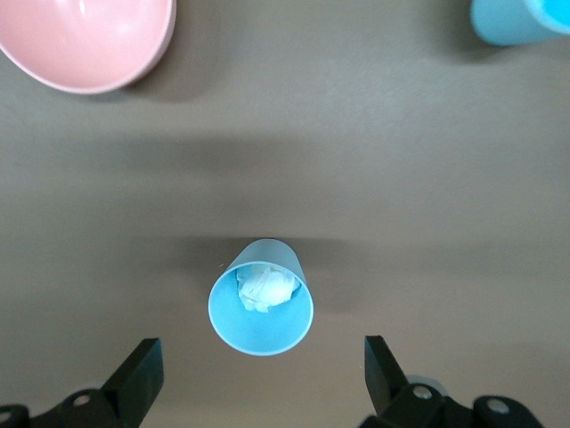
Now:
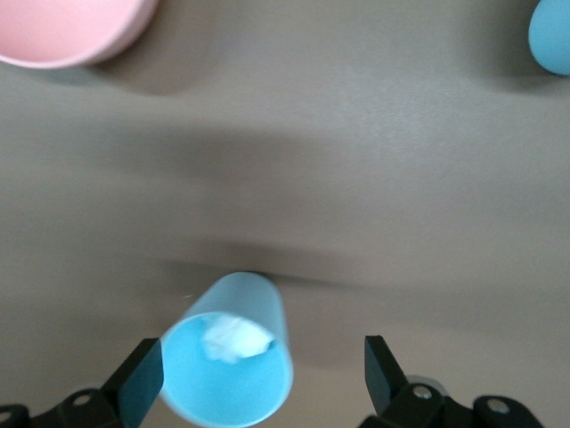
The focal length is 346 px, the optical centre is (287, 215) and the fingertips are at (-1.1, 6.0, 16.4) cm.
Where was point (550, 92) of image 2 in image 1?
[498, 60]
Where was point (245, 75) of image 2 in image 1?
[247, 76]
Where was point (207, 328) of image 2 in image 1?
[241, 285]
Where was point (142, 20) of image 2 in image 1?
[165, 46]
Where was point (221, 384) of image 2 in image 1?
[257, 327]
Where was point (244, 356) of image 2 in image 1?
[273, 304]
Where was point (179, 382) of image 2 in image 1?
[225, 327]
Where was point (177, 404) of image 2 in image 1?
[227, 341]
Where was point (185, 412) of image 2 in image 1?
[234, 346]
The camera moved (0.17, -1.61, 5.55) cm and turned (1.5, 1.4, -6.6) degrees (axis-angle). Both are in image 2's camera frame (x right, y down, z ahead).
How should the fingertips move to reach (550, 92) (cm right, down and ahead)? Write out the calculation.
Same point in image 1: (498, 60)
Lens distortion: small
Without the rotation = (498, 60) rotated by (-1.5, -1.4, 6.6) degrees = (500, 97)
Disparity in x = 500 - 550 = -50 px
Pixels from centre = 500 - 287 = 213 px
Depth = (focal length · move right - pixels from centre · move ahead) / disparity = (346 · 0.17 - 213 · 5.55) / (-50) = (58.82 - 1182.15) / (-50) = -1123.33 / (-50) = 22.5 cm
Right of the camera ≈ 17.4 cm
Down from the camera ≈ -8.1 cm
From the fingertips = (right, down, depth) - fingertips = (17.4, -8.1, 22.5) - (-1.1, 6.0, 16.4) = (18.5, -14.1, 6.1) cm
Between the fingers? no
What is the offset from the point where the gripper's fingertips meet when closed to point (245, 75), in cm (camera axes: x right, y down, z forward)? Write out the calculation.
Same point in image 1: (247, 76)
Lens distortion: small
Without the rotation = (247, 76) rotated by (-1.5, -1.4, 6.6) degrees = (255, 82)
Disparity in x = 255 - 245 = 10 px
Pixels from centre = 255 - 287 = -32 px
Depth = (focal length · move right - pixels from centre · move ahead) / disparity = (346 · 0.17 - (-32) · 5.55) / 10 = (58.82 - (-177.6)) / 10 = 236.42 / 10 = 23.6 cm
Right of the camera = (x - centre x) · depth / focal length = (245 - 287) · 23.6 / 346 = -2.9 cm
Down from the camera = (y - centre y) · depth / focal length = (75 - 215) · 23.6 / 346 = -9.5 cm
From the fingertips = (right, down, depth) - fingertips = (-2.9, -9.5, 23.6) - (-1.1, 6.0, 16.4) = (-1.8, -15.5, 7.2) cm
Between the fingers? no
